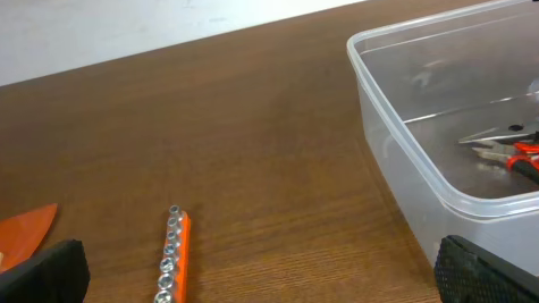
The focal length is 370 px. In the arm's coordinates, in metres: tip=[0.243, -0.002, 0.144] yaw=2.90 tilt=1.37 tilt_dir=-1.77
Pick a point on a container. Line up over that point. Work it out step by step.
Container: at (448, 67)
Going straight down, the gripper lands: below the picture
Error right in the picture: about 0.145 m
Error up in the picture: about 0.228 m
Picture right, in the arm's axes = (cos(yaw), sin(yaw)) = (cos(2.90), sin(2.90)) = (-0.971, 0.239)
Picture up, in the arm's axes = (-sin(yaw), cos(yaw)) = (-0.239, -0.971)
Move = error right * picture right + error up * picture up = 0.145 * (-0.971, 0.239) + 0.228 * (-0.239, -0.971) = (-0.195, -0.187) m
Target = tip + move = (0.243, -0.002) + (-0.195, -0.187) = (0.048, -0.189) m
Length of the move = sqrt((-0.195)^2 + (-0.187)^2) = 0.270 m
Lined up to begin with (within 0.02 m)? 0.270 >= 0.02, so no
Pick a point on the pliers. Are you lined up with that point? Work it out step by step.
Pliers: at (521, 156)
Going straight down, the gripper lands: below the picture
Error right in the picture: about 0.173 m
Error up in the picture: about 0.153 m
Picture right, in the arm's axes = (cos(yaw), sin(yaw)) = (cos(2.90), sin(2.90)) = (-0.971, 0.239)
Picture up, in the arm's axes = (-sin(yaw), cos(yaw)) = (-0.239, -0.971)
Move = error right * picture right + error up * picture up = 0.173 * (-0.971, 0.239) + 0.153 * (-0.239, -0.971) = (-0.205, -0.107) m
Target = tip + move = (0.243, -0.002) + (-0.205, -0.107) = (0.038, -0.109) m
Length of the move = sqrt((-0.205)^2 + (-0.107)^2) = 0.231 m
Lined up (within 0.02 m)? 0.231 >= 0.02, so no
